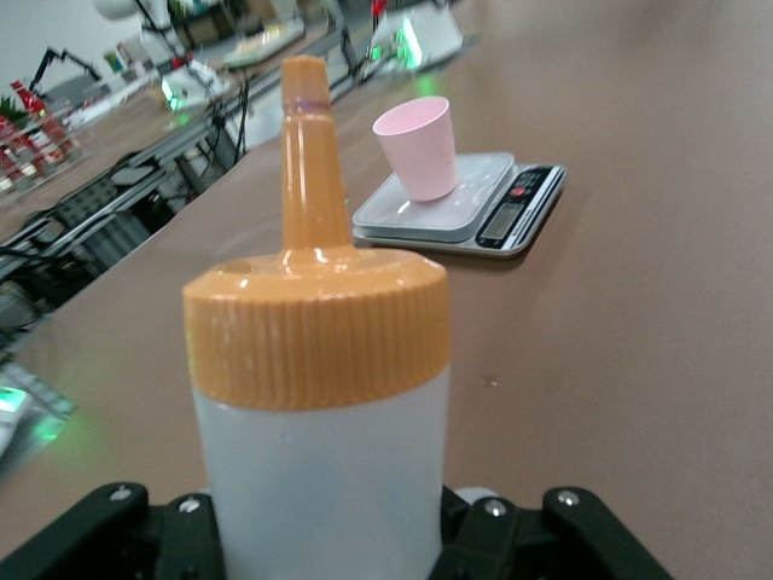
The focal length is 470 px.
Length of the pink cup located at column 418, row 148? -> About 10.2 cm
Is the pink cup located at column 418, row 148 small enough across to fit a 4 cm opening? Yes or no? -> No
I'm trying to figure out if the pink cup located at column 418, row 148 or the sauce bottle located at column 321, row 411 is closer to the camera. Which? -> The sauce bottle
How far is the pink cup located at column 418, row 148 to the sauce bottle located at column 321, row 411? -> About 39.5 cm
